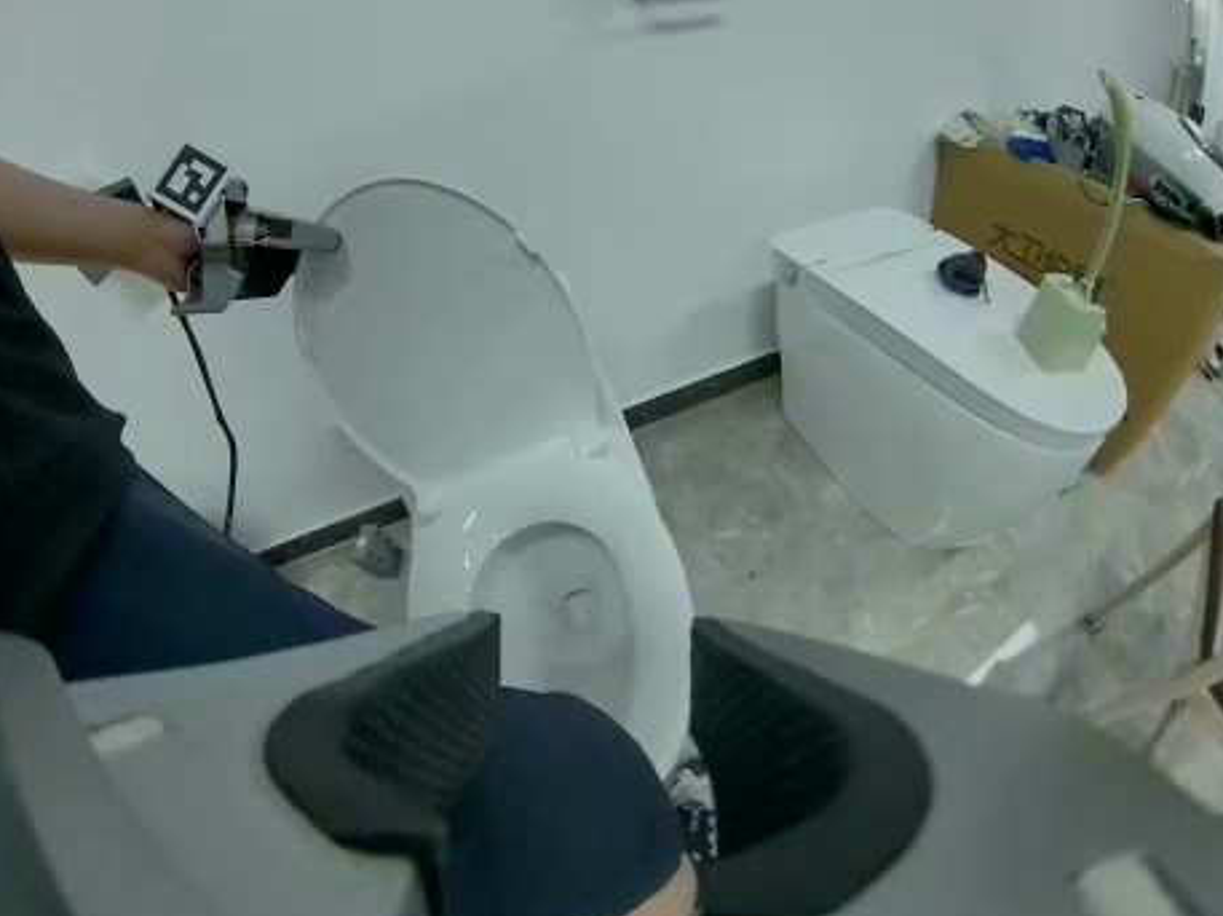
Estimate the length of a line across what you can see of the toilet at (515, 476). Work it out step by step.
Real size ~ 37.4 cm
Edges: (414, 518), (627, 432)
Size in pixels = sqrt((627 - 414)**2 + (518 - 432)**2) = 230 px
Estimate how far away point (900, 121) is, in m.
0.762
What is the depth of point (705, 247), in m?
0.891
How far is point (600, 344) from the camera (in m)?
0.990
